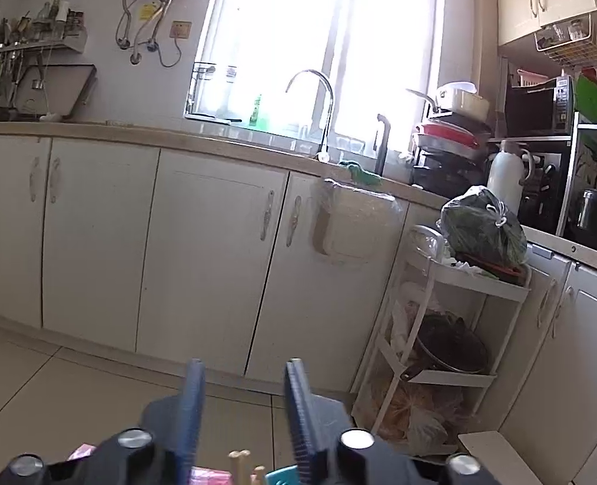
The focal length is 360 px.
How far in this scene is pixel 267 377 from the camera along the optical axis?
3.728 ft

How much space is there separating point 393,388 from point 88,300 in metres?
0.97

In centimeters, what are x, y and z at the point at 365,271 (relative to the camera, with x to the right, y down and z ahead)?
(20.4, 8.5, 108.1)

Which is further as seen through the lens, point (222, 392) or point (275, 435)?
point (222, 392)

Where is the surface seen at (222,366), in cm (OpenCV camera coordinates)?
(-24.3, 40.5, 111.4)

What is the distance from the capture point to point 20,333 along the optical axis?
101.6 cm

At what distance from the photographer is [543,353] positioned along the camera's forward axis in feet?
2.62

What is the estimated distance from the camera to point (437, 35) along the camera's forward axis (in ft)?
5.01

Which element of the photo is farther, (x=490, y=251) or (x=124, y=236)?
(x=124, y=236)

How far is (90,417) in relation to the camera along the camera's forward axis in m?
0.81

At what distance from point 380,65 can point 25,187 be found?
5.184ft

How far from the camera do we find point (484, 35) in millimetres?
1427

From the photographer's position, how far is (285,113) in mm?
1556

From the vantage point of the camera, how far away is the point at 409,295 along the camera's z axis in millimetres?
957

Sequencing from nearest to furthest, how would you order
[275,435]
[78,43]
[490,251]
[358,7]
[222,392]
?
[490,251] → [275,435] → [222,392] → [78,43] → [358,7]

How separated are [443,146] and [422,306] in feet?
2.35

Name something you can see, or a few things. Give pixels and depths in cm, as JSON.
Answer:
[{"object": "white tiered trolley", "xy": [448, 320], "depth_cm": 105.5}]

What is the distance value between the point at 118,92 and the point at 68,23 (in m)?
0.45
